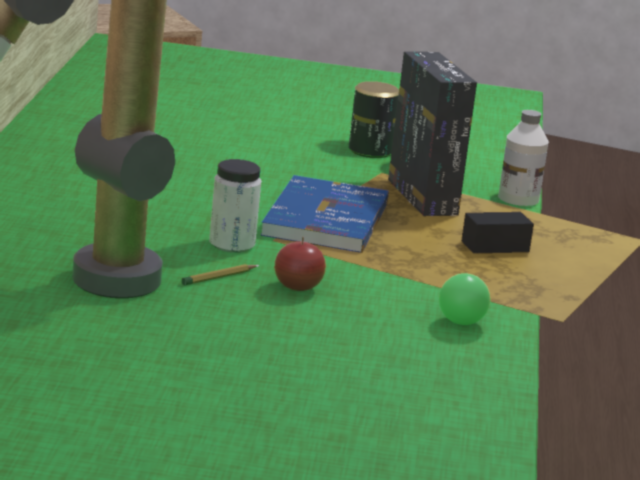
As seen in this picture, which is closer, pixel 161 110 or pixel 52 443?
pixel 52 443

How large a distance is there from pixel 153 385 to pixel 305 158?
0.88m

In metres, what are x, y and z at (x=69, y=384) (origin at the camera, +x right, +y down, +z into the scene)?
(-0.288, 0.166, 2.086)

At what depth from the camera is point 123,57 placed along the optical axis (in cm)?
223.5

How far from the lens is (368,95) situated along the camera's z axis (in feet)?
9.56

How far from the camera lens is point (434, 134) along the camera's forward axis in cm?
267.4

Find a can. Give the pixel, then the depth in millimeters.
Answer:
(373,119), 2925 millimeters

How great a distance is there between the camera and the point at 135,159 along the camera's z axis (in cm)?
226.2

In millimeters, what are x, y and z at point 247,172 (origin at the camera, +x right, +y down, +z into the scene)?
(-99, -92, 2470)

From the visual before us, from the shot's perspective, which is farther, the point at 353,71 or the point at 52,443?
the point at 353,71

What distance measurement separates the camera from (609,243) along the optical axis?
269.5cm

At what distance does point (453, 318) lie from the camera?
2338mm

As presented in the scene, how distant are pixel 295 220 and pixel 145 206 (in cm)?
32.6

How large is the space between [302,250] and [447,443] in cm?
43.3

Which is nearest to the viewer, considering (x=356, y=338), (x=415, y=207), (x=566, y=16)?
(x=356, y=338)

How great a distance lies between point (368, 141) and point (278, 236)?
418 millimetres

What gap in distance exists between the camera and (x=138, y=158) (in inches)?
89.17

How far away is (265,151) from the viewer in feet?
9.61
